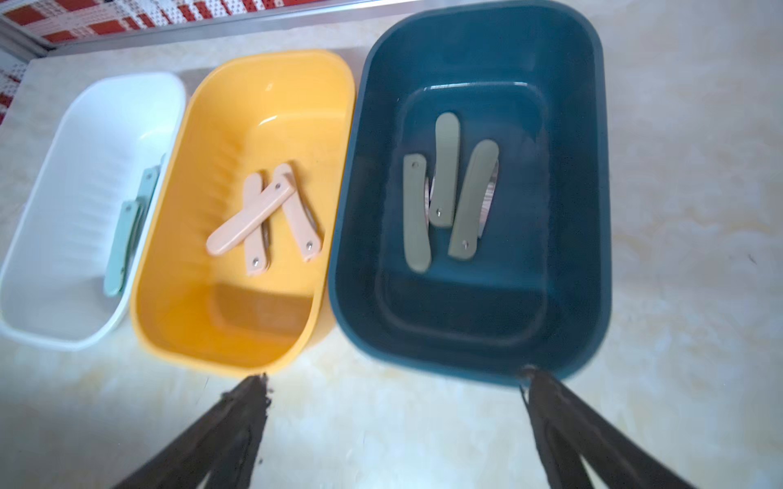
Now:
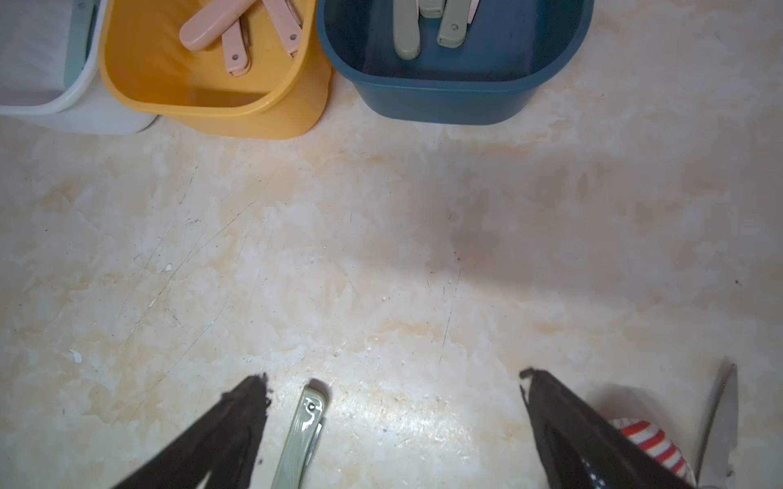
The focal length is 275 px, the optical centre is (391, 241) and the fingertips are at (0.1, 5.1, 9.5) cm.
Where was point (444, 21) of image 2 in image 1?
[454, 236]
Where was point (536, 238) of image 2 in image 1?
out of view
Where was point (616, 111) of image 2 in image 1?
[648, 339]
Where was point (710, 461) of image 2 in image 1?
out of view
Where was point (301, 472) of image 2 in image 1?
out of view
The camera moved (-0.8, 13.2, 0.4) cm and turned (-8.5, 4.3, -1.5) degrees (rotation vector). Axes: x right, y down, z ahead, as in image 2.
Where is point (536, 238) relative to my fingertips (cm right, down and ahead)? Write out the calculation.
Match in image 1: out of view, so can't triangulate
Estimated depth ≈ 21.0 cm
Right of the camera = (x - centre x) * depth / focal length = (536 - 391) * 21.0 / 275 = 11.1 cm
Down from the camera = (y - centre y) * depth / focal length = (238 - 241) * 21.0 / 275 = -0.2 cm
From the fingertips = (right, down, depth) - fingertips = (11.1, -0.2, 21.0) - (0.1, 5.1, 9.5) = (11.0, -5.3, 11.5) cm
Would the fingertips close on that exact spot? no
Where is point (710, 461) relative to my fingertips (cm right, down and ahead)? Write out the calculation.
Match in image 1: out of view, so can't triangulate
Estimated depth ≈ 17.7 cm
Right of the camera ≈ 20.6 cm
Down from the camera ≈ 13.3 cm
From the fingertips = (right, down, depth) - fingertips = (20.6, 13.3, 17.7) - (0.1, 5.1, 9.5) = (20.5, 8.2, 8.2) cm
Would the fingertips close on that exact spot? no
